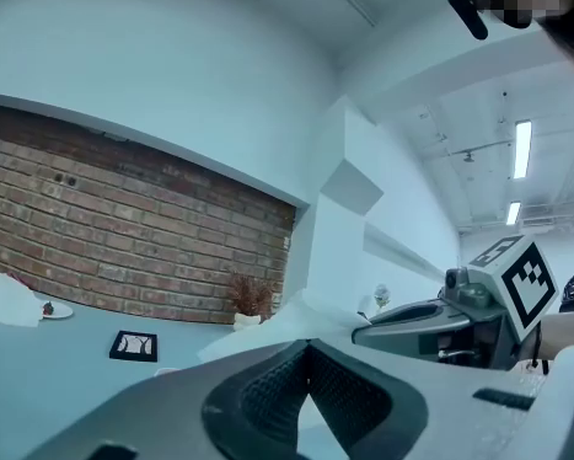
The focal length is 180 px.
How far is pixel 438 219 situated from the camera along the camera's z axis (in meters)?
2.587

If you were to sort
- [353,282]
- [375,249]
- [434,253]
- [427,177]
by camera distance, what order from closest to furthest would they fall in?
[353,282]
[375,249]
[434,253]
[427,177]

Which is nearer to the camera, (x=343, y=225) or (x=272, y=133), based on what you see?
(x=272, y=133)

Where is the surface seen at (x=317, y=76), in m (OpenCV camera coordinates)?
(0.214, -1.208, 1.244)

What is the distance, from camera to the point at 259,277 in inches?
36.23

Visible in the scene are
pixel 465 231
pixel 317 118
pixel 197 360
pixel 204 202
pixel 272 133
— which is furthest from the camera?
pixel 465 231

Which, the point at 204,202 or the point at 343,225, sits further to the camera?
the point at 343,225

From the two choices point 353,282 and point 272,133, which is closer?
point 272,133

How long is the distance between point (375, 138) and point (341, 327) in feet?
4.402

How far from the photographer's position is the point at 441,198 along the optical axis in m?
3.007

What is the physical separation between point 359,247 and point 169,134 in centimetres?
112.6

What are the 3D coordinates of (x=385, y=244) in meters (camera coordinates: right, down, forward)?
(0.922, 0.121, 1.600)

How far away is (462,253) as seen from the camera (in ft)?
11.228

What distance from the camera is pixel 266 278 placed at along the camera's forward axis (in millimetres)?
938

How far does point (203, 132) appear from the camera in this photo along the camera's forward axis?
0.723 metres

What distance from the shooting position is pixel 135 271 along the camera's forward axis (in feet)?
2.038

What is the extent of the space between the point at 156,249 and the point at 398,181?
2131mm

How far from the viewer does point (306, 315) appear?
0.491 feet

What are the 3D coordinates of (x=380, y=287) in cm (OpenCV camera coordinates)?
(84.4, 51.1, 150.3)

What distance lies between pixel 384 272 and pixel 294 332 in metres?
1.722

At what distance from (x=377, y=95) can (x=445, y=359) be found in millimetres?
1410

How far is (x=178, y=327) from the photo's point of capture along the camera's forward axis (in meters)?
0.596

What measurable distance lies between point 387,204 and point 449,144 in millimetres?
1865
